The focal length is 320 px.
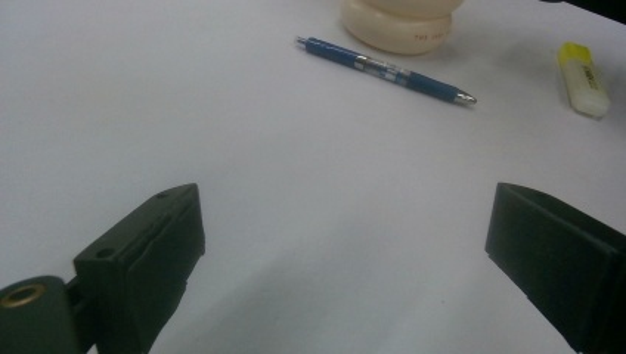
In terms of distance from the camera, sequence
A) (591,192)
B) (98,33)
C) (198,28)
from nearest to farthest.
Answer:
(591,192) < (98,33) < (198,28)

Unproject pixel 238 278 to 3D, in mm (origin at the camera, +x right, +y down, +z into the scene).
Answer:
(-32, 43, 135)

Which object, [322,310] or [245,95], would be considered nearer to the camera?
[322,310]

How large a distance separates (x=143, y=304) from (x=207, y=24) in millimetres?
263

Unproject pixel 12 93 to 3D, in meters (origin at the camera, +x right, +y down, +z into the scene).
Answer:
(-0.174, -0.048, 0.184)

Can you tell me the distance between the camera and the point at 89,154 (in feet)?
0.540

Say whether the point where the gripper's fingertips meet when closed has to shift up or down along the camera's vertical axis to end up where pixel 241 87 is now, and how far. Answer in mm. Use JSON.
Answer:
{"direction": "up", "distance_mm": 69}

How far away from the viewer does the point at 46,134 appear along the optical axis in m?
0.169

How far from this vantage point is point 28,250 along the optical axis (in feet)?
0.425

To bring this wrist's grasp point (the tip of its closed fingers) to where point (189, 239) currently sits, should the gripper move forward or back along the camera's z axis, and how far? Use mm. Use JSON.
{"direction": "back", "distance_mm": 32}

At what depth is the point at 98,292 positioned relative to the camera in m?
0.058

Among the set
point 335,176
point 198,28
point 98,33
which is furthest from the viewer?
point 198,28

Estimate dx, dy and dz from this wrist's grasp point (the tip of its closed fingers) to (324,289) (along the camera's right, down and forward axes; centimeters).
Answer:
(-0.5, 4.1, 2.4)

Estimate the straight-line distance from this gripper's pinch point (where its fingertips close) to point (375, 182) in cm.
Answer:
7.4

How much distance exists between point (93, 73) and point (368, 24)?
207mm

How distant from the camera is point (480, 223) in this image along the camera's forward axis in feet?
0.572

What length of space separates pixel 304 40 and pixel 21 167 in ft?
0.660

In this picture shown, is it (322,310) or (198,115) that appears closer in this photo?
(322,310)

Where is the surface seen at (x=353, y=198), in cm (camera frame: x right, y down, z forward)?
(2.2, 1.1, 17.2)

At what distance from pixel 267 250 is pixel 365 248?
0.152 ft

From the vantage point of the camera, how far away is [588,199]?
0.656 ft

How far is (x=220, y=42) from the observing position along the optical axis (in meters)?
0.254

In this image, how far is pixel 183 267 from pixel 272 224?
76 millimetres

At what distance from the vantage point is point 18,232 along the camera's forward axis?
0.438ft

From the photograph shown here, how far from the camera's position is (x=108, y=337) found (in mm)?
60

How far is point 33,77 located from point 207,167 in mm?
130

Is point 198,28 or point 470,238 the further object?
point 198,28
